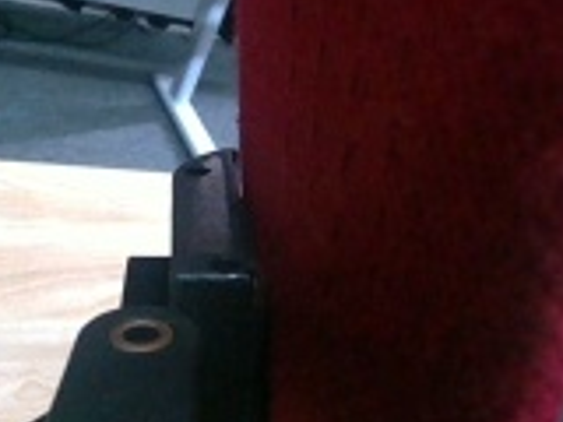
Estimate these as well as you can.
Could you check which is nearer to the camera, the spot at pixel (103,50) or the spot at pixel (142,349)? the spot at pixel (142,349)
What depth would a depth sensor at the camera report for the spot at pixel (124,89)? about 1.945 m
the depth at the spot at pixel (402,258)? about 0.061 m
Less than 0.87 m from the camera: is that where the spot at pixel (146,124) is? Reply YES or NO. NO
which one closer to camera, the spot at pixel (43,371) or the spot at pixel (420,371)? the spot at pixel (420,371)
